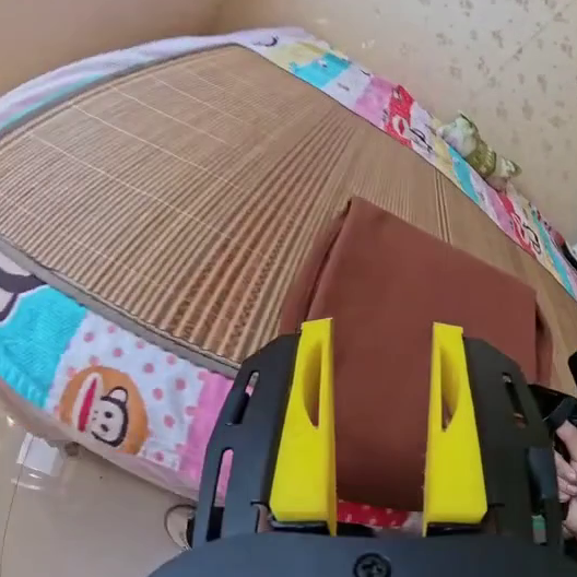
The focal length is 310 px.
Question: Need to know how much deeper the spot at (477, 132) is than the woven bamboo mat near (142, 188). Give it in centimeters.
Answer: 76.3 cm

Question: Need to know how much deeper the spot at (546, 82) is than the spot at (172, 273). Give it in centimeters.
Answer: 65.6 cm

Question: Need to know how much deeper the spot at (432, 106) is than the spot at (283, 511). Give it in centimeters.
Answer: 119.5 cm

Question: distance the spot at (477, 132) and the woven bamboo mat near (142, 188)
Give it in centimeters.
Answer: 135.7 cm

